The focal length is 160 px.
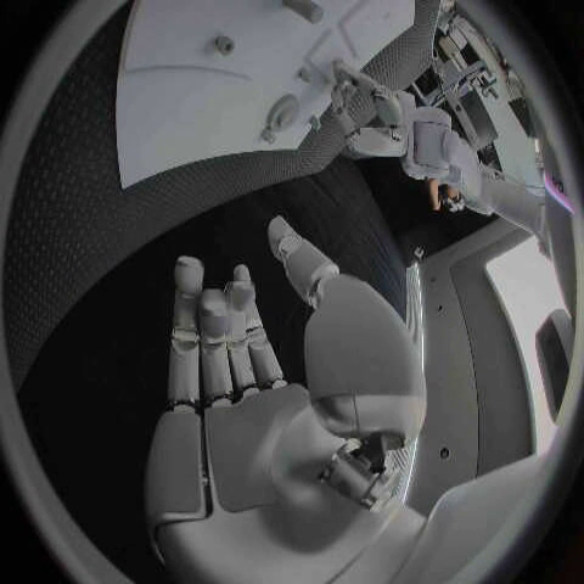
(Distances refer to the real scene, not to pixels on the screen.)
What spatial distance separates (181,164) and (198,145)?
1.21 inches

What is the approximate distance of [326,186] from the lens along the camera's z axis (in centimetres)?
155.8

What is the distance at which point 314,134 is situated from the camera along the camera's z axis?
367mm

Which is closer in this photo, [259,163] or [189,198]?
[189,198]

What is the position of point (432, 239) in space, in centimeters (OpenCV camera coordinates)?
(312.5, -90.6, 263.9)

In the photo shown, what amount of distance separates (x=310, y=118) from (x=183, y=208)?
304mm

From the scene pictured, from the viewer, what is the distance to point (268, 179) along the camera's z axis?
1.357 feet

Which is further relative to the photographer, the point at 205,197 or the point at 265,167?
the point at 265,167

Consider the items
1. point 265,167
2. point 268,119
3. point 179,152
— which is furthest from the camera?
point 265,167

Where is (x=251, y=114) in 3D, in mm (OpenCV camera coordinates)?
(-53, -204, 179)

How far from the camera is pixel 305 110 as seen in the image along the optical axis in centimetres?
24.7

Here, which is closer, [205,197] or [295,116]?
[295,116]

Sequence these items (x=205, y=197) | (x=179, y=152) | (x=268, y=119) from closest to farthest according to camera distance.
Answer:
(x=179, y=152) → (x=268, y=119) → (x=205, y=197)

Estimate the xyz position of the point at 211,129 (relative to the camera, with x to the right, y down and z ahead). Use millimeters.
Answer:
(-97, -165, 154)

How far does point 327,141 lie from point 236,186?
0.370m

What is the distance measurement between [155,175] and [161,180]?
14mm

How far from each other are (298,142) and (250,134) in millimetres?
189

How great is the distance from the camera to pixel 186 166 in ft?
0.577

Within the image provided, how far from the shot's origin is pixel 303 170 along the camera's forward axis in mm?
562

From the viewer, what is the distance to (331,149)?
1.825 feet

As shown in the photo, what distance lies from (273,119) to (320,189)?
143.1cm

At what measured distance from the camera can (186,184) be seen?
7.99 inches

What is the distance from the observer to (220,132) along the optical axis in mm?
170
